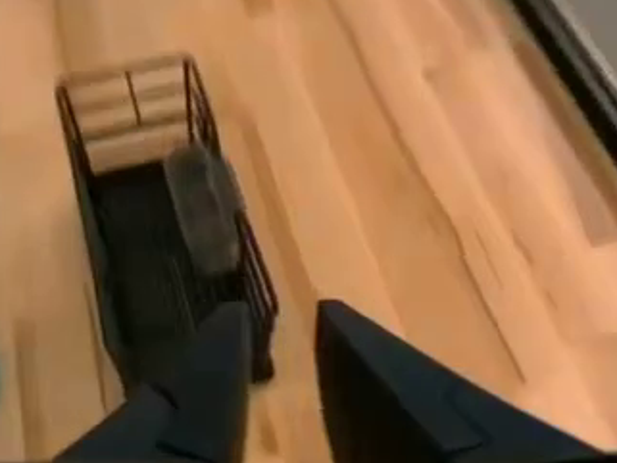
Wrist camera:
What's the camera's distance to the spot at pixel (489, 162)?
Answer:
43.3 cm.
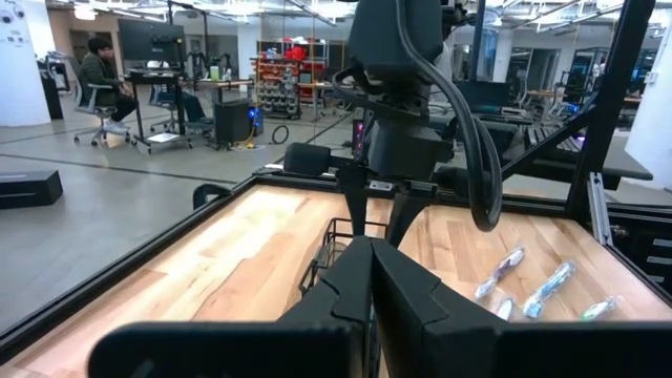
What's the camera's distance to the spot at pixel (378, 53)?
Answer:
22.9 cm.
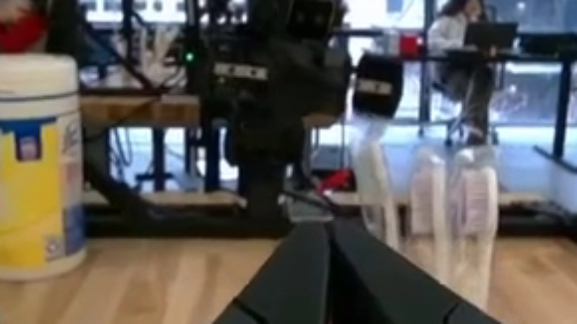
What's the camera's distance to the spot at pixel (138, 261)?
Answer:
67.9 cm.
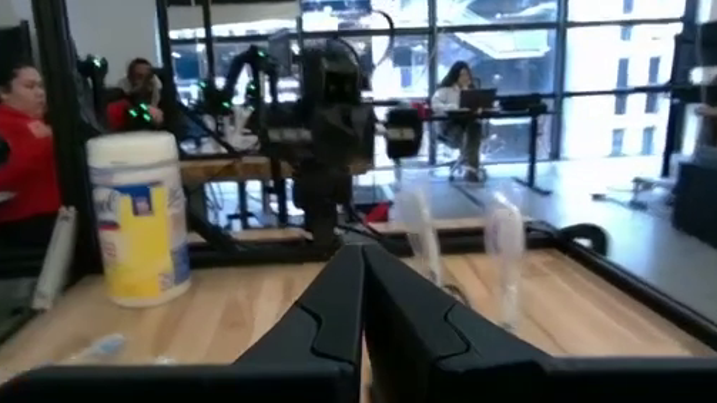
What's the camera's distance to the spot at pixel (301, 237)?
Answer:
75.9 cm.
